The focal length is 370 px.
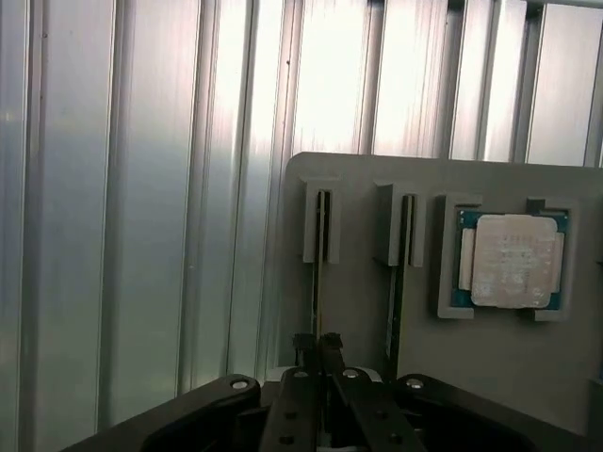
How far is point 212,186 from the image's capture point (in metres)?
0.183

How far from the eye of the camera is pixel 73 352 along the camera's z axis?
0.605 feet

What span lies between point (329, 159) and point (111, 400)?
0.536 feet

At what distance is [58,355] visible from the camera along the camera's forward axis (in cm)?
18.4

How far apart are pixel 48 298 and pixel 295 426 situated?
0.531 ft

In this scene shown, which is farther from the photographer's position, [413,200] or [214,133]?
[214,133]

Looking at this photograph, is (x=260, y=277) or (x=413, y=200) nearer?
(x=413, y=200)

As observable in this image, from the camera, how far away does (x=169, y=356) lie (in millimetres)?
187

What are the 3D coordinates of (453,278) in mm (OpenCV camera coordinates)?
(71, 22, 171)

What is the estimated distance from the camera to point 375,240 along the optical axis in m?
0.178

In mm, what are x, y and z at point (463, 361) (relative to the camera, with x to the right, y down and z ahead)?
(81, 65, 183)

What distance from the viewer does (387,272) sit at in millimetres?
179

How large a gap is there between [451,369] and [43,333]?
0.204 meters

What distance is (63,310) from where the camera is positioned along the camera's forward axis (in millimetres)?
183

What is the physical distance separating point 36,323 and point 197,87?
142mm

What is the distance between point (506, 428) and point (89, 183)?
0.190m

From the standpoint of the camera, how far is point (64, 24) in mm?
175

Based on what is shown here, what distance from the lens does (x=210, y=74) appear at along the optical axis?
0.590ft

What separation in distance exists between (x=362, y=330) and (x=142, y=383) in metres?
0.114

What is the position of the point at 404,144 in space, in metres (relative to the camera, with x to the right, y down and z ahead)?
(0.052, -0.043, 0.183)
